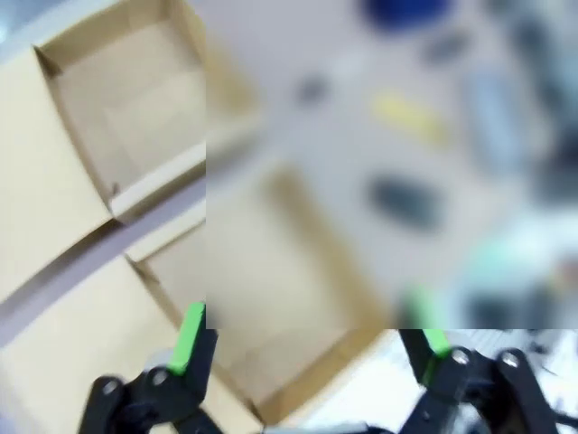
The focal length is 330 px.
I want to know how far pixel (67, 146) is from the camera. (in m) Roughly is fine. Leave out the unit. 0.26
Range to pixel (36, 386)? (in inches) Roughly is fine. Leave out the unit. 8
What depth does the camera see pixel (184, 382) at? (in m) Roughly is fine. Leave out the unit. 0.09
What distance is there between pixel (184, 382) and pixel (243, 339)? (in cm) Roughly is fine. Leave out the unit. 31
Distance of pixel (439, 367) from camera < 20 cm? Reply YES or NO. YES
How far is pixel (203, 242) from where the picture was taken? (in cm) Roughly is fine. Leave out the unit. 38
